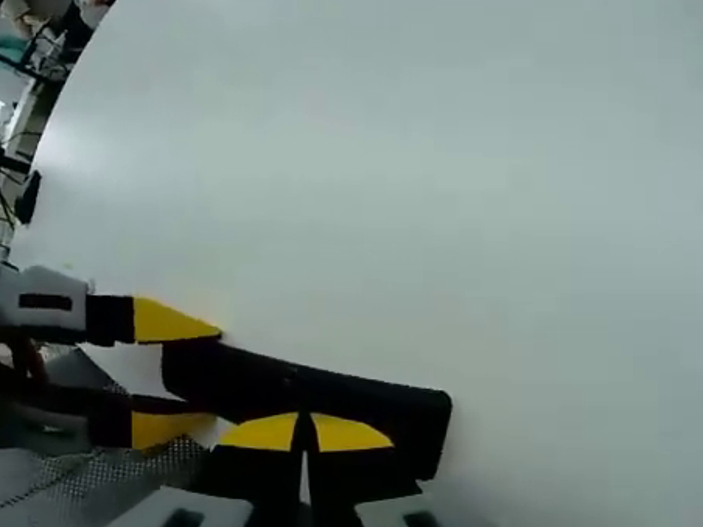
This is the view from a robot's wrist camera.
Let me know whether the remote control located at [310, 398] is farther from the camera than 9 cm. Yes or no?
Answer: yes
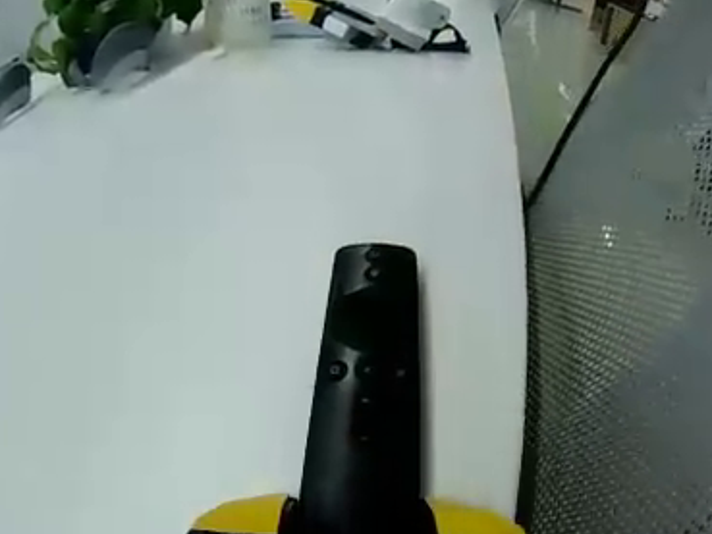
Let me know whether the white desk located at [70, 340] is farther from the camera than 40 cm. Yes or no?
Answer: no
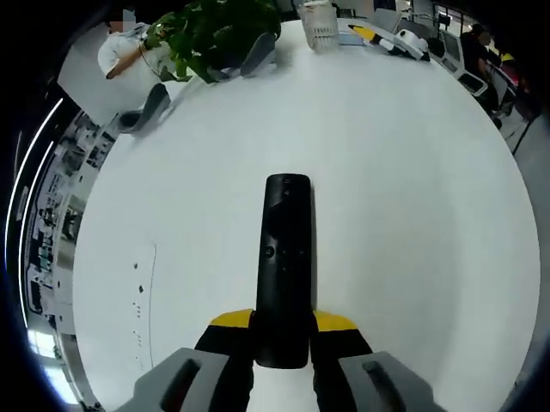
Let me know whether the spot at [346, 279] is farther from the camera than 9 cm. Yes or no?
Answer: yes
